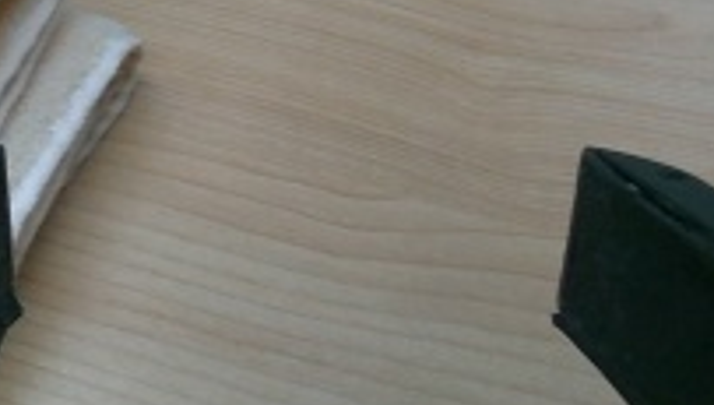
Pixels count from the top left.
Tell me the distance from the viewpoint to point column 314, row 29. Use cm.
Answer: Roughly 23.7 centimeters.
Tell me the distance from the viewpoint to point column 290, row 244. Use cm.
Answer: Roughly 18.9 centimeters.
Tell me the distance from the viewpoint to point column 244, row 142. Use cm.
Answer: Roughly 20.8 centimeters.
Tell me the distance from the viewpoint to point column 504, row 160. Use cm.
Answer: Roughly 21.0 centimeters.
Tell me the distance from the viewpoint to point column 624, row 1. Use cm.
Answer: Roughly 25.4 centimeters.
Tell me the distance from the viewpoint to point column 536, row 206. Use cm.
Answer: Roughly 20.2 centimeters.
